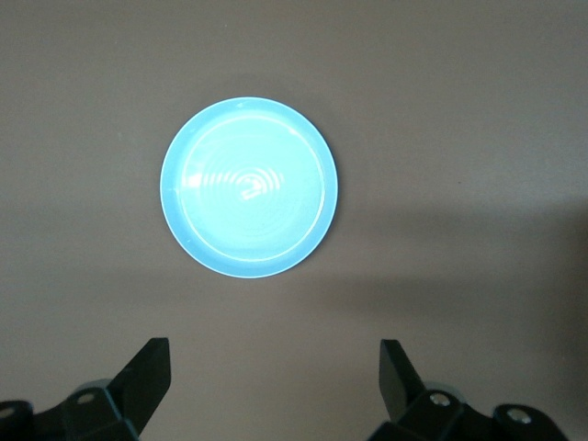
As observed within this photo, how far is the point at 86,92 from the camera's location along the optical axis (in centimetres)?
39.0

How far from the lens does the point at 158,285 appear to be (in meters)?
0.40

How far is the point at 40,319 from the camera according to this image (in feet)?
1.36

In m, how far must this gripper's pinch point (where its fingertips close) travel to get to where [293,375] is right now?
0.26

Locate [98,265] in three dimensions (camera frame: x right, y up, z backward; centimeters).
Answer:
(-22.7, -4.6, -40.4)

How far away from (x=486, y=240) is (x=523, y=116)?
5.12 inches

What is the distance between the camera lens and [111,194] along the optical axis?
1.301 feet

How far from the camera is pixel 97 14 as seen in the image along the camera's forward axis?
15.09 inches

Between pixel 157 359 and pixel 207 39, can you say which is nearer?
pixel 157 359

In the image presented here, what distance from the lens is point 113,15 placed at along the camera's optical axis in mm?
382

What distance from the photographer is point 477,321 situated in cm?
37.5

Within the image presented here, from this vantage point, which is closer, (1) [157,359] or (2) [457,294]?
(1) [157,359]

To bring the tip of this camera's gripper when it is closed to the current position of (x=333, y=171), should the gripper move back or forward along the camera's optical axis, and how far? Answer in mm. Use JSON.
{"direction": "forward", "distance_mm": 195}

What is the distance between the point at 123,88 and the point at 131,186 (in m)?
0.11

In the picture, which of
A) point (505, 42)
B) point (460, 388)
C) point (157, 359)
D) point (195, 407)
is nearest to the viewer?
point (157, 359)

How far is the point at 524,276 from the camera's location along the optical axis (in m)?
0.37

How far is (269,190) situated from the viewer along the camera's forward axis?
37.8cm

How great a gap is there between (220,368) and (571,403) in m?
0.38

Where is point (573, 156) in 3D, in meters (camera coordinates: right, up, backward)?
(0.279, 0.068, -0.355)

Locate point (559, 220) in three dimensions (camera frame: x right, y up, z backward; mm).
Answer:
(269, 4, -361)

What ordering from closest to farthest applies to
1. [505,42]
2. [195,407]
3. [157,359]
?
[157,359]
[505,42]
[195,407]

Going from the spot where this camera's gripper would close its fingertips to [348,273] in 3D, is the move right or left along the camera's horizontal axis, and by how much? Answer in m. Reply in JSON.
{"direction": "right", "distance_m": 0.066}

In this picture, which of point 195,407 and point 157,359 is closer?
point 157,359

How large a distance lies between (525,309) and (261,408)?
1.007 ft

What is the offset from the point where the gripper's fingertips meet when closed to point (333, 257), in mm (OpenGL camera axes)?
(50, 27, -218)

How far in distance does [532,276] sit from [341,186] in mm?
220

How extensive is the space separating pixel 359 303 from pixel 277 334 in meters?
0.10
